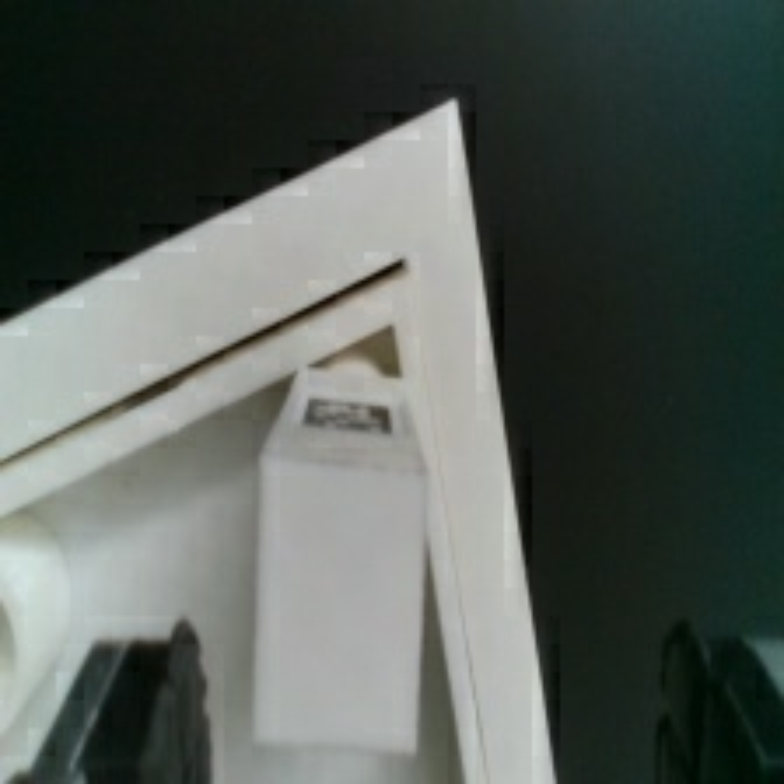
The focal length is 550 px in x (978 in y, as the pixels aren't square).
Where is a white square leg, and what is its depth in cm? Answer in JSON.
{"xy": [341, 561], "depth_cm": 9.8}
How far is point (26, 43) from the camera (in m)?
0.173
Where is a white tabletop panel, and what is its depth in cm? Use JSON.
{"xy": [141, 474], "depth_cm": 18.5}
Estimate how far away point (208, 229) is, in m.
0.154
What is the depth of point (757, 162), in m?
0.191
